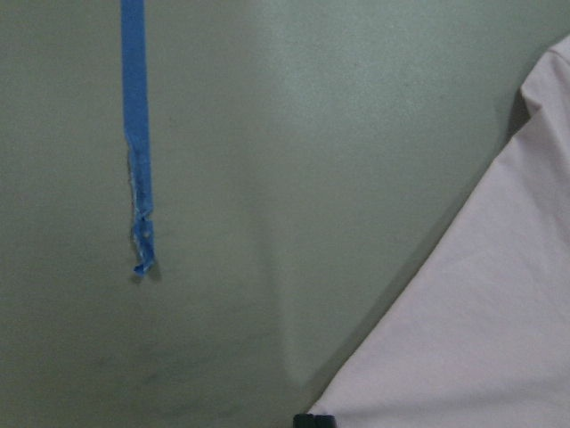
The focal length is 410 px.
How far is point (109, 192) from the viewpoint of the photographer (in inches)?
6.53

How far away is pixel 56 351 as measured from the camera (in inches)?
6.05

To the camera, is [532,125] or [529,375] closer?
[529,375]

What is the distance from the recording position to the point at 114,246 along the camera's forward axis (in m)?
0.16

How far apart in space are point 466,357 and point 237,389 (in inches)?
3.76

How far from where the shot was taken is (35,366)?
0.498 feet

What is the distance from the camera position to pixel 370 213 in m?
0.18

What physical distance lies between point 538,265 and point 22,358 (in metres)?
0.21

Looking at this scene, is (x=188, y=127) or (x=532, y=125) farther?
(x=532, y=125)

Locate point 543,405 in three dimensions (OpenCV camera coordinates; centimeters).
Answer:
(11.0, 8.0, 17.4)

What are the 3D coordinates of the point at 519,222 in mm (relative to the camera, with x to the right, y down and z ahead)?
(106, 3, 187)

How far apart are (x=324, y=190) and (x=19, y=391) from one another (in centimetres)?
13.9

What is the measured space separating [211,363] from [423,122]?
138 millimetres

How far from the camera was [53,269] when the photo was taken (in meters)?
0.16

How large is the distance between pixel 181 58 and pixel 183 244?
0.265ft

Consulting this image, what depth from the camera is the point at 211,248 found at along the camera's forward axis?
16.8cm

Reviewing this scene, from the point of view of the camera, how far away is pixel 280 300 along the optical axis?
6.61 inches

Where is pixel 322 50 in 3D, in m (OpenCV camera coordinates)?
(0.017, -0.076, 0.189)

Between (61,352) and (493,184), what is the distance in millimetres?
193

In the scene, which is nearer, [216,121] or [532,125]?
[216,121]

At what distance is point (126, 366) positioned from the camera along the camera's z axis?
15.6 centimetres
